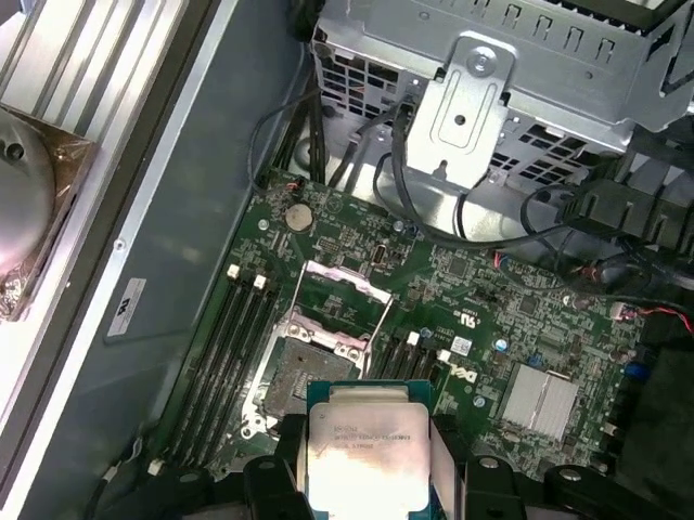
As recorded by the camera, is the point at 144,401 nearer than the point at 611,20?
No

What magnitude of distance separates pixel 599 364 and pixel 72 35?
501mm

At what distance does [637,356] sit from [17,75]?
54.1 cm

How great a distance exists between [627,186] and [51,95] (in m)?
0.438

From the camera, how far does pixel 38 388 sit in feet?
0.553

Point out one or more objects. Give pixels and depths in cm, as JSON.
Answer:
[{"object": "green circuit board", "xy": [521, 325], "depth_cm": 31.4}, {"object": "cpu cover", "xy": [349, 280], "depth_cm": 31.5}]

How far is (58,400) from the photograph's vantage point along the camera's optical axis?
16.9cm

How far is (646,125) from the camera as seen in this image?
0.210 metres

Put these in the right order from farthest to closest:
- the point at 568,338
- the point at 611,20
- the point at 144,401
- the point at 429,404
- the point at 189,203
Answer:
the point at 568,338 → the point at 144,401 → the point at 611,20 → the point at 189,203 → the point at 429,404

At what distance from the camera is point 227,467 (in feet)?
1.016

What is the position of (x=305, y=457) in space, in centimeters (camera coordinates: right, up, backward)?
(-1.3, -6.3, -14.1)

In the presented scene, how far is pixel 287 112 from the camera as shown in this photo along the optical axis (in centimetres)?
33.4

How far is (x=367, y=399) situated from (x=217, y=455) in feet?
0.676

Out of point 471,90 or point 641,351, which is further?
point 641,351

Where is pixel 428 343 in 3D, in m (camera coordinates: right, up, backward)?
(0.058, -0.055, -0.297)

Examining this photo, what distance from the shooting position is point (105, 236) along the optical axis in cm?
17.3

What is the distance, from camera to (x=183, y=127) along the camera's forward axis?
179 millimetres

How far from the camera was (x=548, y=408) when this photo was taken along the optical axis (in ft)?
0.985
